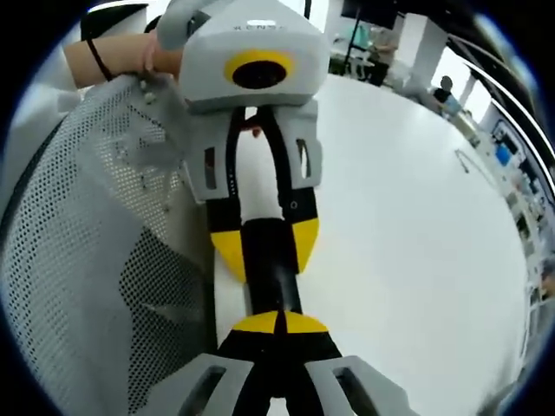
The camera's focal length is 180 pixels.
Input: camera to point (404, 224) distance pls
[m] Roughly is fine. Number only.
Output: 0.19
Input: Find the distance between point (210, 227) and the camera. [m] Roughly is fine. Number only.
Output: 0.12
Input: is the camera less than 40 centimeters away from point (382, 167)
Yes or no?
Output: yes
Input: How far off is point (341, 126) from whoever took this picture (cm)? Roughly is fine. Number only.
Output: 28
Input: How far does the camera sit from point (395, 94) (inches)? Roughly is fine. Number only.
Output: 20
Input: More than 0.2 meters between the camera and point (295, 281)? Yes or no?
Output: no
